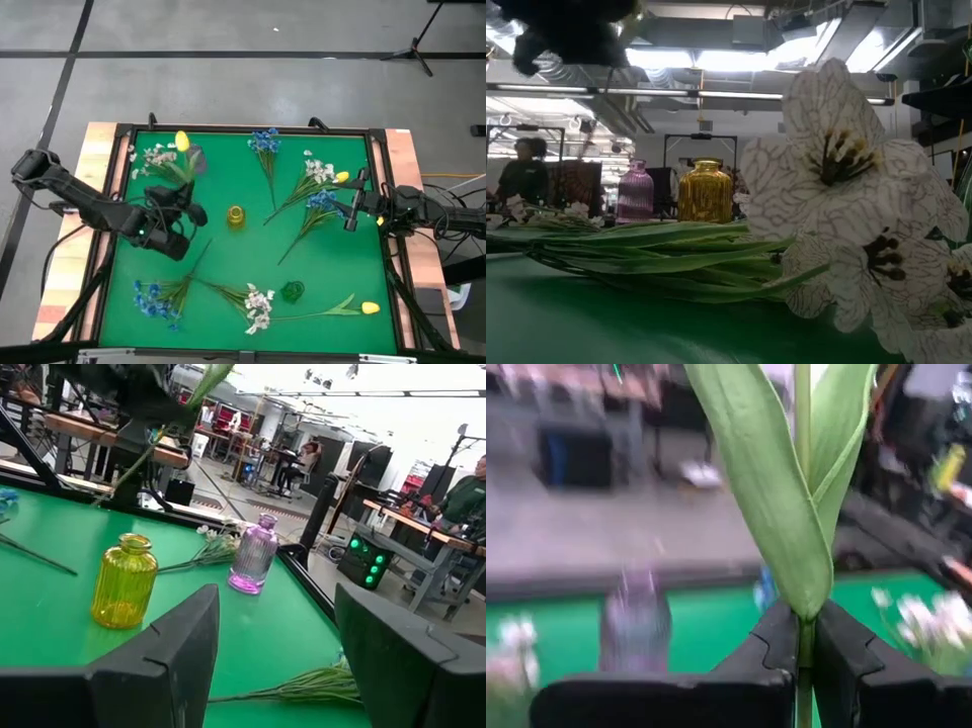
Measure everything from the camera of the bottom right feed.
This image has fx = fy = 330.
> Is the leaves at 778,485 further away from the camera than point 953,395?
no
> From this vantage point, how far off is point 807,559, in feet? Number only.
0.3
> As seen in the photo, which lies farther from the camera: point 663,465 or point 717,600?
point 663,465
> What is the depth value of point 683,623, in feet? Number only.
1.4
